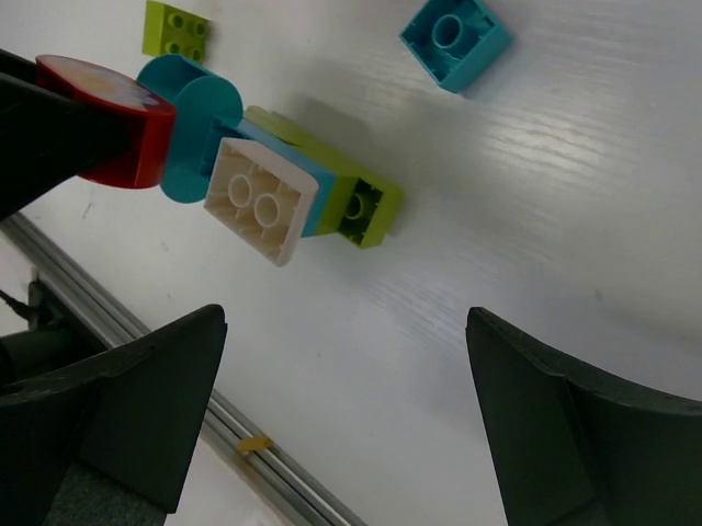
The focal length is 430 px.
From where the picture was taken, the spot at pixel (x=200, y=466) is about 35.4 cm away.
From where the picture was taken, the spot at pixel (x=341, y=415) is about 26.6 cm away.
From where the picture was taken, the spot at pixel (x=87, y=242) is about 41.8 cm away.
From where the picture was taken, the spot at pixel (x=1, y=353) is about 39.0 cm away.
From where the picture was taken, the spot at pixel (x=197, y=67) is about 19.9 cm away.
